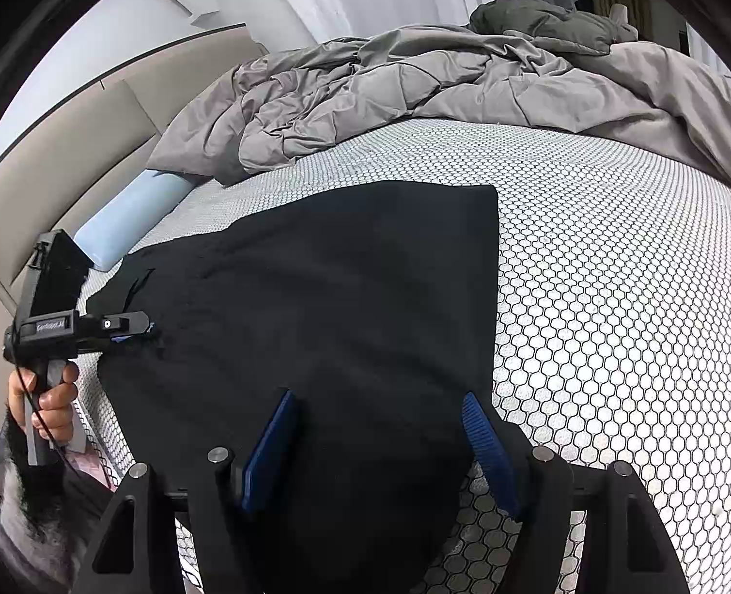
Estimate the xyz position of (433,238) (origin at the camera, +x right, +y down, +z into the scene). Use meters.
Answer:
(0.043, -0.037, 0.182)

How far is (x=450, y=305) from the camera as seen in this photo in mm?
151

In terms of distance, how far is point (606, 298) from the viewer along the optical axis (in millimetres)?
138

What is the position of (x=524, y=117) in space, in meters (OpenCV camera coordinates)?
(0.259, -0.304, 0.376)

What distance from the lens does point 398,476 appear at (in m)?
0.097

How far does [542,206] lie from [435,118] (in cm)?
40.6

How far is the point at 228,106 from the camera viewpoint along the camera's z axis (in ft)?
2.188

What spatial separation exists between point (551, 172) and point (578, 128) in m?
0.172

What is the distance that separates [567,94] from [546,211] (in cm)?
28.6

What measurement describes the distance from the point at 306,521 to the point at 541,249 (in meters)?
0.211

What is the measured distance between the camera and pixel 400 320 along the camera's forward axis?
0.487 ft

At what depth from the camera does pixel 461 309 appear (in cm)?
14.9

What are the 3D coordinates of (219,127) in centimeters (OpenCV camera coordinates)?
(-39.7, -46.6, 64.4)

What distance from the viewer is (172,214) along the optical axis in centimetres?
65.6

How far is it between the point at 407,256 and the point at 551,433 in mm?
124

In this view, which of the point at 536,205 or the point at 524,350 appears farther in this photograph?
the point at 536,205

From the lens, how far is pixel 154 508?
4.6cm

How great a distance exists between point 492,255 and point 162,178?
35.70 inches

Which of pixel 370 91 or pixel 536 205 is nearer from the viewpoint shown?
pixel 536 205

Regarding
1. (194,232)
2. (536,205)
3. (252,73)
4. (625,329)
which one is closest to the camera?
(625,329)

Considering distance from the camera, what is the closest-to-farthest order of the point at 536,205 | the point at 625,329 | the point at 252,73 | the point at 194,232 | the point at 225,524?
1. the point at 225,524
2. the point at 625,329
3. the point at 536,205
4. the point at 194,232
5. the point at 252,73

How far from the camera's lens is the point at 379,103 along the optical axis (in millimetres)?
518

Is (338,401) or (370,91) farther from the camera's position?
(370,91)
